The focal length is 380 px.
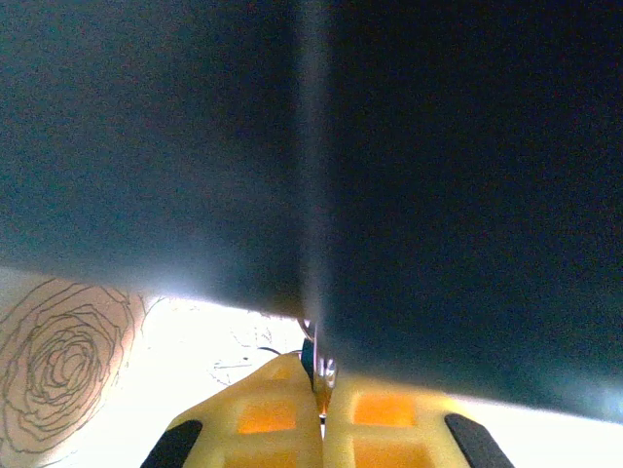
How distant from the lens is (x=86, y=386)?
0.079 meters

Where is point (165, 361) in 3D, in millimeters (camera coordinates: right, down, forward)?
(-42, 36, 107)

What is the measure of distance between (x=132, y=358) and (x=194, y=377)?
0.113ft

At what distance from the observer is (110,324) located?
8.4 centimetres

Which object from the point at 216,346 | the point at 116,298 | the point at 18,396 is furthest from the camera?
the point at 216,346

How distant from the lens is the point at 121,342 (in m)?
0.088

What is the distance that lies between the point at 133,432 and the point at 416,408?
73mm

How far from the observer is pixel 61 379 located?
7.3 cm

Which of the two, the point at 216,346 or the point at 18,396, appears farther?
the point at 216,346

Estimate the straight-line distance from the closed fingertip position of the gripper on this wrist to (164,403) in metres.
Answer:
0.049

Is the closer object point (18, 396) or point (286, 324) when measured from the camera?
point (18, 396)

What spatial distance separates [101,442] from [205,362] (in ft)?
0.149

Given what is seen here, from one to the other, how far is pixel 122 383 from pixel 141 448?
0.076ft

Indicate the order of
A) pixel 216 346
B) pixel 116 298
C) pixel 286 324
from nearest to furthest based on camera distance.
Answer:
pixel 116 298
pixel 216 346
pixel 286 324

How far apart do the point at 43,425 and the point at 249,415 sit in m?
0.039

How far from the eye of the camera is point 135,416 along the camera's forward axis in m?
0.096

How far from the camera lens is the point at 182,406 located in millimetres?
117

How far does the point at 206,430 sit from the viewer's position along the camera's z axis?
60mm

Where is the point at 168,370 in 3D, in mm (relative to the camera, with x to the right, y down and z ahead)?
(-42, 39, 108)

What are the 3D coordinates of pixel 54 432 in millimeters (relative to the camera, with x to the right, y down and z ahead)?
(-50, 38, 72)

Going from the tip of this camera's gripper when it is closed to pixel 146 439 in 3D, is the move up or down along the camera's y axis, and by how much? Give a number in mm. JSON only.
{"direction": "down", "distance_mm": 21}

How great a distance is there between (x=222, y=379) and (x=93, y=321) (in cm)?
7.5

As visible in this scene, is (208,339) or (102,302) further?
(208,339)

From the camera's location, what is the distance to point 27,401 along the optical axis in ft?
0.219

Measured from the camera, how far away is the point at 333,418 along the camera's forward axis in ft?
0.206

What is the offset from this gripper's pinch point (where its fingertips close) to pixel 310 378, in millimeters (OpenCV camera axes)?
(-3, -5, -16)

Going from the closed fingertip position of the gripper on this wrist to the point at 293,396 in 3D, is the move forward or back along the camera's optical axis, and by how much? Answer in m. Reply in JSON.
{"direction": "back", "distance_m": 0.023}
